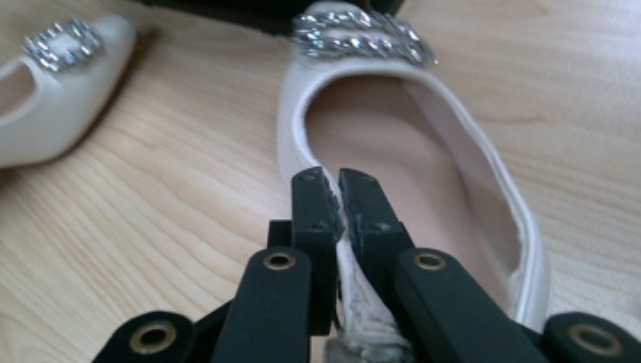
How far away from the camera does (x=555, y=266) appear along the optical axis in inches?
5.83

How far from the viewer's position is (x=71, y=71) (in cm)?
22.8

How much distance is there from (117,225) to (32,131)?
81 mm

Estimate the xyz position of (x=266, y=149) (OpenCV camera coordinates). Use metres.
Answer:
(-0.030, -0.017, 0.208)

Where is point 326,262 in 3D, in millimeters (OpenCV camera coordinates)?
(1, 17, 79)

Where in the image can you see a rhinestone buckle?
(362, 36)

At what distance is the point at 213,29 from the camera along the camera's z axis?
266mm

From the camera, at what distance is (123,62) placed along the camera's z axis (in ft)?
0.835

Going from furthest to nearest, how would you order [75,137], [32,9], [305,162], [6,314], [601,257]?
[32,9], [75,137], [6,314], [601,257], [305,162]

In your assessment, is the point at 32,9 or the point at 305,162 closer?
the point at 305,162

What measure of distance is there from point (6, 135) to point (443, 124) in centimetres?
24.2

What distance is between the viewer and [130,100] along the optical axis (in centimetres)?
25.8

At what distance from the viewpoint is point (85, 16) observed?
12.73 inches

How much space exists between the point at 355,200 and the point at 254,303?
0.126 ft

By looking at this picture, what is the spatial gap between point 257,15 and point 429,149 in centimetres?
14.4

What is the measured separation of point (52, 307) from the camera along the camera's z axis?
202 mm

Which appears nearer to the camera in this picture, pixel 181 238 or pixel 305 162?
pixel 305 162

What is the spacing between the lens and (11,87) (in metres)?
0.256
